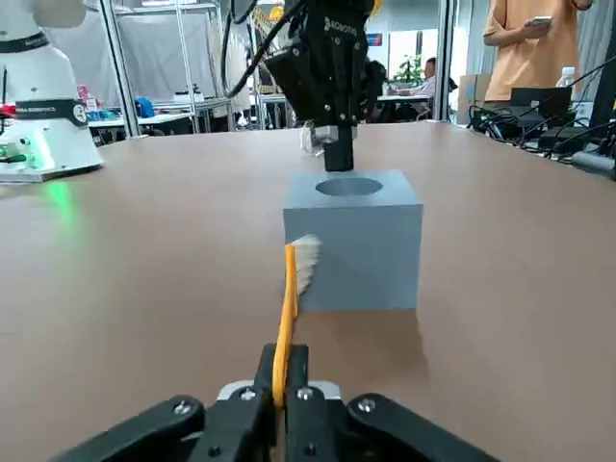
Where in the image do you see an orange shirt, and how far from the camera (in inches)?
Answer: (529, 49), 62.5 inches
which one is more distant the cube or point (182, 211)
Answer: point (182, 211)
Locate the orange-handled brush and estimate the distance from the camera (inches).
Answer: (284, 318), 6.2 inches
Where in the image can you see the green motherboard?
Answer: green motherboard not found
